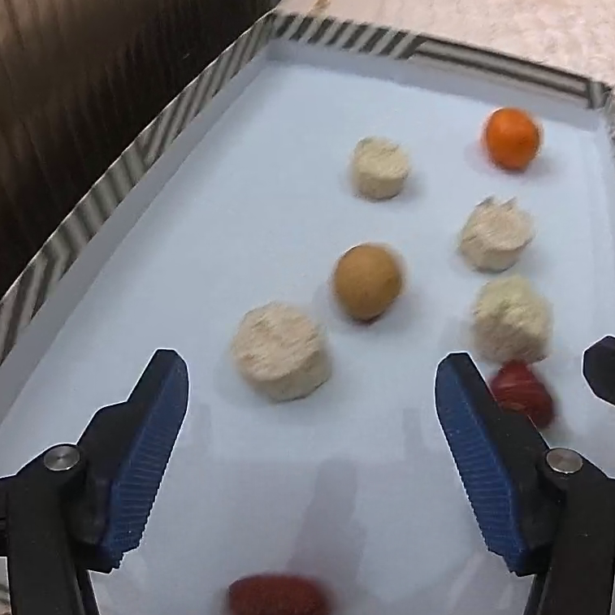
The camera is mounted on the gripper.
Which side of the image, left or right, is nearer to the smaller orange fruit at (512, 136)?
right
Assuming x increases rightward, does the smaller orange fruit at (512, 136) have a smaller x-coordinate than the image's centre pixel?
no
Pushing a blind up over this picture from the bottom, which disappears first: the brown round fruit at (367, 275) or the smaller orange fruit at (512, 136)?
the brown round fruit
